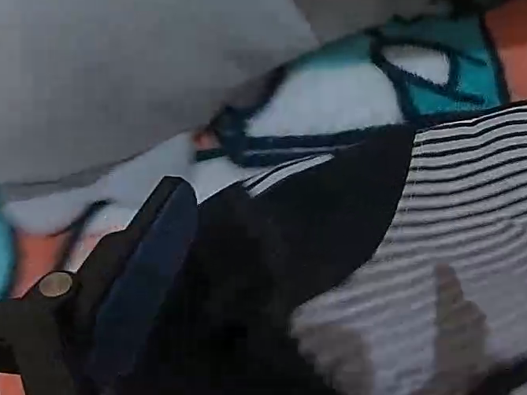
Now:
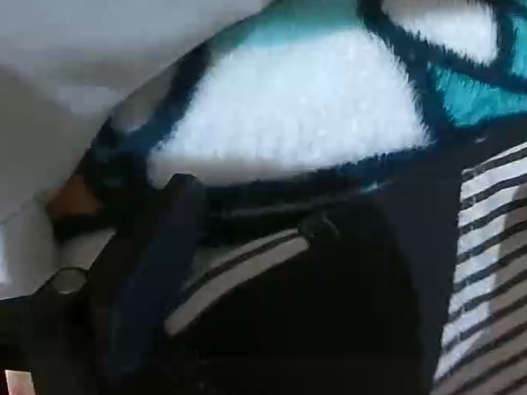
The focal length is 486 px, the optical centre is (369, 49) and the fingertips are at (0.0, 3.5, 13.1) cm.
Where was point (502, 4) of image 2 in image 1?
[454, 53]
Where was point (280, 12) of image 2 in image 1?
[327, 52]
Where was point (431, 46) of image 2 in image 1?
[408, 73]
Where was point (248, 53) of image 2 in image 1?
[308, 71]
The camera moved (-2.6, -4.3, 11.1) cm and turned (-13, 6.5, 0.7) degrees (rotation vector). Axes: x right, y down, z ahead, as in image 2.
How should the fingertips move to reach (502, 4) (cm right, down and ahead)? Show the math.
Match in image 1: (454, 53)
Lens distortion: small
With the camera's turn undone = (454, 53) rotated by (13, -6.5, -0.7) degrees = (399, -59)
Disparity in x = 399 - 502 = -103 px
Pixels from centre = 399 - 369 = 30 px
Depth = (focal length * move right - pixels from centre * move ahead) / disparity = (486 * (-2.6) - 30 * 11.1) / (-103) = (-1263.6 - 333) / (-103) = -1596.6 / (-103) = 15.5 cm
Right of the camera ≈ 4.4 cm
Down from the camera ≈ -1.5 cm
Offset = (right, down, depth) - fingertips = (4.4, -1.5, 15.5) - (0.0, 3.5, 13.1) = (4.4, -5.0, 2.4) cm
Would closing now pinch that exact spot? no
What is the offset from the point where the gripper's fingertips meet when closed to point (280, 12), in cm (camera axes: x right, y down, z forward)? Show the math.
Match in image 1: (327, 52)
Lens distortion: small
With the camera's turn undone = (327, 52) rotated by (13, -6.5, -0.7) degrees = (268, -60)
Disparity in y = -60 - 12 = -72 px
Pixels from centre = -60 - 49 = -109 px
Depth = (focal length * move down - pixels from centre * move ahead) / disparity = (486 * (-4.3) - (-109) * 11.1) / (-72) = (-2089.8 - (-1209.9)) / (-72) = -879.9 / (-72) = 12.2 cm
Right of the camera = (x - centre x) * depth / focal length = (280 - 369) * 12.2 / 486 = -2.2 cm
Down from the camera = (y - centre y) * depth / focal length = (12 - 49) * 12.2 / 486 = -0.9 cm
Offset = (right, down, depth) - fingertips = (-2.2, -0.9, 12.2) - (0.0, 3.5, 13.1) = (-2.2, -4.4, -0.9) cm
Would closing now pinch that exact spot? no
